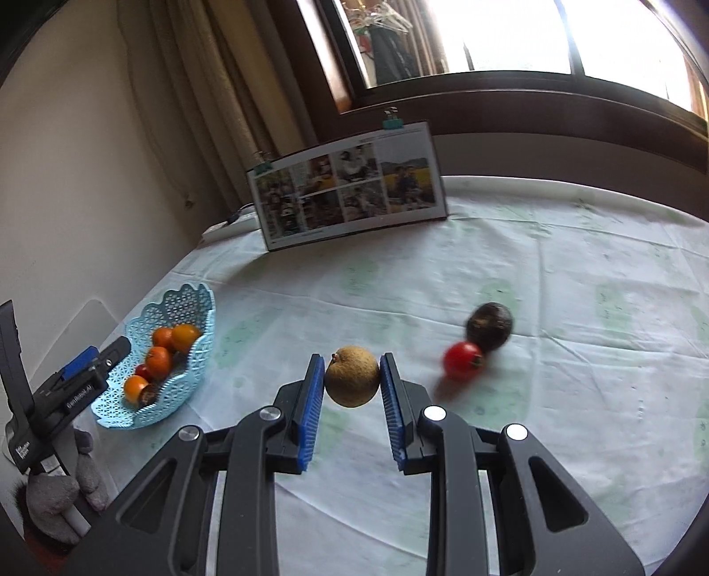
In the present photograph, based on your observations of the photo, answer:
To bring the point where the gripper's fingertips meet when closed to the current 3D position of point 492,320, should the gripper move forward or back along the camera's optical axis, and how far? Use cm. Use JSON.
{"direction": "forward", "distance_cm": 4.9}

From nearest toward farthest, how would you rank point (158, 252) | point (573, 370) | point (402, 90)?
point (573, 370) → point (402, 90) → point (158, 252)

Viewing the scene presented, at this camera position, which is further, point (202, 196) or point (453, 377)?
point (202, 196)

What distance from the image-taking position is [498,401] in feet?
0.511

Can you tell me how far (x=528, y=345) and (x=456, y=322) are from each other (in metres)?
0.067

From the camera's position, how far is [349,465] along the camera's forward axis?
153 millimetres

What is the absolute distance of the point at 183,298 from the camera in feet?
1.053

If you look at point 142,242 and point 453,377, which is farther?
point 142,242

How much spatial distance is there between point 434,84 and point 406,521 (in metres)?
0.907

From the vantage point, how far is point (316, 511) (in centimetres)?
13.2

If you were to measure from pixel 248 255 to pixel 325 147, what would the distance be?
0.765 ft

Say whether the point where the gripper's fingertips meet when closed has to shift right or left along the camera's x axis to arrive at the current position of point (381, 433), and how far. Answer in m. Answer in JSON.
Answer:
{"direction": "right", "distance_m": 0.019}

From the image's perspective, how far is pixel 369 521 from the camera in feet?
0.395

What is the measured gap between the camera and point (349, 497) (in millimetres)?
135

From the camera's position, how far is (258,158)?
1.243ft

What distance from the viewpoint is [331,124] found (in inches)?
29.25

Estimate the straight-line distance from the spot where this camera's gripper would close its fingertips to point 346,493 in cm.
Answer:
9.2

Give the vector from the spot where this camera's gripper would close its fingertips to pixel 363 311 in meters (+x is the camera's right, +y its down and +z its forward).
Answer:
(0.010, -0.018, 0.138)

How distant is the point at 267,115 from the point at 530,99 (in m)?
0.735

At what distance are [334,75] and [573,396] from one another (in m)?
0.930

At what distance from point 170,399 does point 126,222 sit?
0.805m

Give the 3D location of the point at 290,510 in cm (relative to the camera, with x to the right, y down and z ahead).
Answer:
(-4.1, 14.4, 13.4)

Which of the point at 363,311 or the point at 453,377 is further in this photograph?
the point at 363,311

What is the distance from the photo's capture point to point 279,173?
0.386 metres

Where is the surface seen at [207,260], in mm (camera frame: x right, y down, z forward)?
(-307, -67, 519)

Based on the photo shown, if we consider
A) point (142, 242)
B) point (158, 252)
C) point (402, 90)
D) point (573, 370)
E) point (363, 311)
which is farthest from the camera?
point (158, 252)

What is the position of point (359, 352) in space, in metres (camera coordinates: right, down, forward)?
(0.003, 0.027, 0.121)
